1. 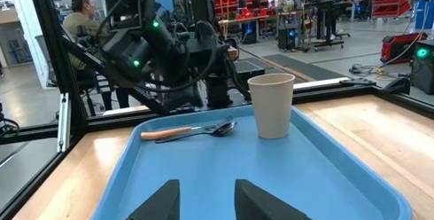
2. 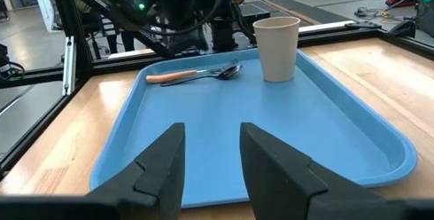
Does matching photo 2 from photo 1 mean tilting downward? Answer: yes
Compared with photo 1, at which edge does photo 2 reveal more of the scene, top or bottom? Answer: bottom
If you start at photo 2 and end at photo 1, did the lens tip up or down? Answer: up
